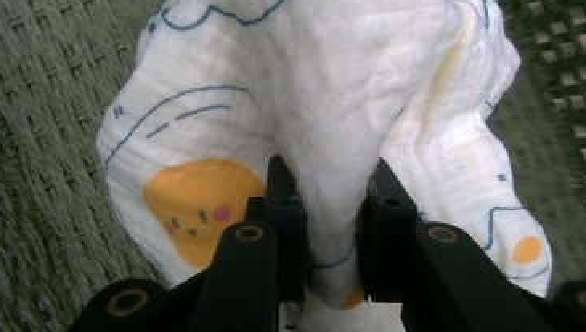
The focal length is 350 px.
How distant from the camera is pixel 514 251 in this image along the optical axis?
0.370 ft

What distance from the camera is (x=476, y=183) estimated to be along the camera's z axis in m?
0.114

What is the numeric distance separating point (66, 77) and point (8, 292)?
9.9 centimetres

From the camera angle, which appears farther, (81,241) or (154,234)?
(81,241)

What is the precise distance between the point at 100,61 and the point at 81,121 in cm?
3.0

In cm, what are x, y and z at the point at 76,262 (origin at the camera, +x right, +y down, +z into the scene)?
(-10.4, 4.6, 16.7)

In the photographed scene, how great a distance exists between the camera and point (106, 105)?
0.167m

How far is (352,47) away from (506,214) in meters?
0.081

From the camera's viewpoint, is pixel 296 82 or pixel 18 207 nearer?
pixel 296 82

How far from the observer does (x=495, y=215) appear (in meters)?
0.114

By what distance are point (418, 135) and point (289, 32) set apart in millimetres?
58

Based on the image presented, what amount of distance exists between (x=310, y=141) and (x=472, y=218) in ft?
0.220

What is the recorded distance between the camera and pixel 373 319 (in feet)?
0.296

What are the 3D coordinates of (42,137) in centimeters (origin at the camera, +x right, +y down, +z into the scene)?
(-11.9, -1.4, 16.5)

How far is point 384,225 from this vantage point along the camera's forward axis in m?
0.076

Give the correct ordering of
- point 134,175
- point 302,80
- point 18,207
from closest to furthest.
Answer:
point 302,80 < point 134,175 < point 18,207

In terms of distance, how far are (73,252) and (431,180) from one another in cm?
16.3

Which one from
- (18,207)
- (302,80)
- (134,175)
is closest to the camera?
(302,80)

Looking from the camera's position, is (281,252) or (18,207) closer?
(281,252)

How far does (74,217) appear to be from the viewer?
0.167 m

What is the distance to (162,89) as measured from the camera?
95 millimetres

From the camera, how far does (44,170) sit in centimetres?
16.5

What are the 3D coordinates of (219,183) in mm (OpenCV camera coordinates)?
(-22, 5, 104)
